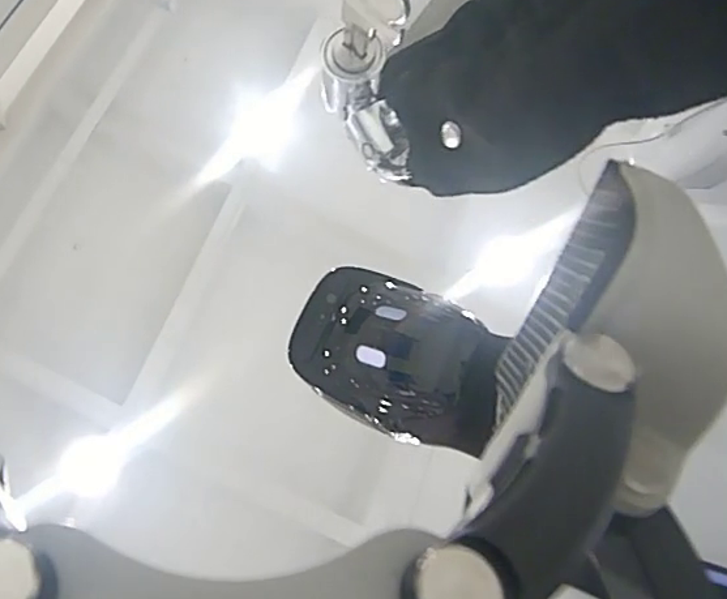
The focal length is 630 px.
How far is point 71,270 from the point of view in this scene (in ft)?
10.670

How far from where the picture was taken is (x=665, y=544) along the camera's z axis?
0.304ft

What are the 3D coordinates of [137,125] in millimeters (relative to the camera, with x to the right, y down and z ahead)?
(-1313, -999, 3419)

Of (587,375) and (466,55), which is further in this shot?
(466,55)

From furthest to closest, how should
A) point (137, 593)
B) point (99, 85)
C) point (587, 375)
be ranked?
point (99, 85) → point (587, 375) → point (137, 593)

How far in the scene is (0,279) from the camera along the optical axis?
3099 millimetres

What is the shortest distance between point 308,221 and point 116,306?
48.86 inches

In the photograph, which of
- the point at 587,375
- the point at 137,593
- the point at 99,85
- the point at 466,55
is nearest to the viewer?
the point at 137,593

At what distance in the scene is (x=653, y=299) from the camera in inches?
3.77

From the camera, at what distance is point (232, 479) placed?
11.627 ft

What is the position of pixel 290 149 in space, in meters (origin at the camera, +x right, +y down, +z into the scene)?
(-0.446, -0.911, 3.794)

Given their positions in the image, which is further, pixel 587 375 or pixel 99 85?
pixel 99 85

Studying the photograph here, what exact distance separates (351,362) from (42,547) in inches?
25.69

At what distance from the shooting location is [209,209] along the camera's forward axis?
355.9 cm

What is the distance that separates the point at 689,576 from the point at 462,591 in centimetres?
3.9

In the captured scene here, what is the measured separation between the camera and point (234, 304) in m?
3.622

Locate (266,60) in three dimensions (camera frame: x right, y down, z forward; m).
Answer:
(-0.579, -1.470, 3.713)

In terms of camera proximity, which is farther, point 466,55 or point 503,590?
point 466,55

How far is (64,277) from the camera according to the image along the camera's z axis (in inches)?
127.37

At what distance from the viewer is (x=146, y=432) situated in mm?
3406

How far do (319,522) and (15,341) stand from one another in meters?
1.907

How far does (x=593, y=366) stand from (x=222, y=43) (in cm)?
396.1

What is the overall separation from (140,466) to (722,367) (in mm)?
3629
